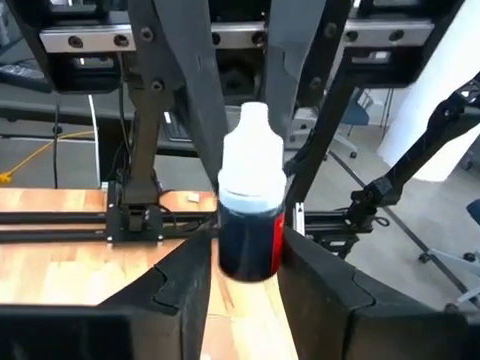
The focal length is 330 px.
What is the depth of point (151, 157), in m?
0.57
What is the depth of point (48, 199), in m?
0.76
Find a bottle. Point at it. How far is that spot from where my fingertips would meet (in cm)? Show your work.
Where the fingertips would meet: pixel (245, 239), depth: about 11.0 cm
Bottle: pixel (253, 179), depth: about 8.8 cm
Ahead = object depth - fingertip depth = 8.8 - 11.0 = -2.2 cm
Right of the fingertips: about 0.0 cm
Down from the fingertips: about -2.0 cm
Distance = sqrt(ahead^2 + right^2 + down^2) = sqrt((-2.2)^2 + 0.0^2 + (-2.0)^2) = 3.0 cm
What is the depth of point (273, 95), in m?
0.12
